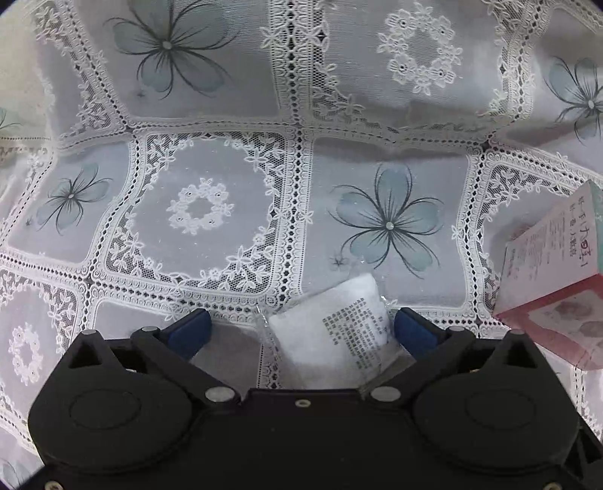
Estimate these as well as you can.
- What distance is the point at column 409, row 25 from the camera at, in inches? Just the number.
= 3.6
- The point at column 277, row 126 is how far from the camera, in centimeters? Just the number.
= 15.7
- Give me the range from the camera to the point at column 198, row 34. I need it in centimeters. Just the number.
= 9.6
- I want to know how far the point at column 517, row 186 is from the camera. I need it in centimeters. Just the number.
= 15.1
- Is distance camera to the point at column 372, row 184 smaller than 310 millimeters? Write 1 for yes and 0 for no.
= 1
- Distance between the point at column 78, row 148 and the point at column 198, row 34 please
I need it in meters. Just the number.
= 0.161
